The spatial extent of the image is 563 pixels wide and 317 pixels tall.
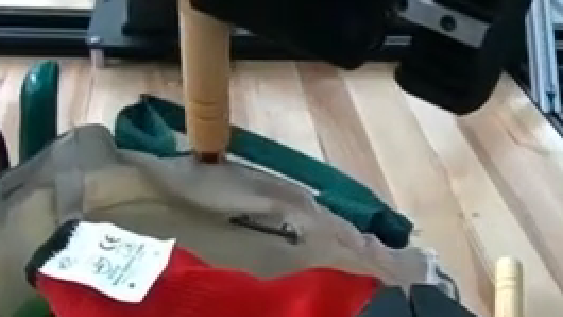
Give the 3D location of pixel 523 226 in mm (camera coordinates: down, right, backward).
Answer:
(51, 182, -499)

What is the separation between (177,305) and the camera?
0.723ft

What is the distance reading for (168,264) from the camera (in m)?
0.224

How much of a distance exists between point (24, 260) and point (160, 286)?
0.055 metres

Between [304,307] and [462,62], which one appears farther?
[462,62]

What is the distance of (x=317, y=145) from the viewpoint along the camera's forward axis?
580 millimetres

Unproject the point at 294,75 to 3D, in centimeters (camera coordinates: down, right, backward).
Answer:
(-8.0, 1.4, -68.6)

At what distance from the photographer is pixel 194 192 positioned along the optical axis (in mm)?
280

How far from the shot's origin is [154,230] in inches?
10.93

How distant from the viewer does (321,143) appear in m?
0.584

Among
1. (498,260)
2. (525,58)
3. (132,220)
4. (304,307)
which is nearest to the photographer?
(304,307)

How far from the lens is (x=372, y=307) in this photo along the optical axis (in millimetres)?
93

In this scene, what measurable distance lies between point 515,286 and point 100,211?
26.3 cm

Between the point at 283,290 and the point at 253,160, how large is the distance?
7.3 cm

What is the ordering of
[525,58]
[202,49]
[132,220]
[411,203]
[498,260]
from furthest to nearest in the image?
[525,58]
[411,203]
[498,260]
[132,220]
[202,49]

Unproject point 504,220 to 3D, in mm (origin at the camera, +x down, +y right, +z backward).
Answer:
(47, 169, -506)

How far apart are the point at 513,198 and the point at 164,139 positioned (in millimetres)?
338

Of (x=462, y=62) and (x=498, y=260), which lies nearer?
(x=462, y=62)

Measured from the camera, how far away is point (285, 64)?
70.8cm

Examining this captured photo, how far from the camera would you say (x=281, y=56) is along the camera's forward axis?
0.713 meters

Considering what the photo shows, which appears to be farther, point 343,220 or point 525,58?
point 525,58

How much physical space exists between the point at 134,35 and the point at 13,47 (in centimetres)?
11.4

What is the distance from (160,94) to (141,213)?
0.371 m
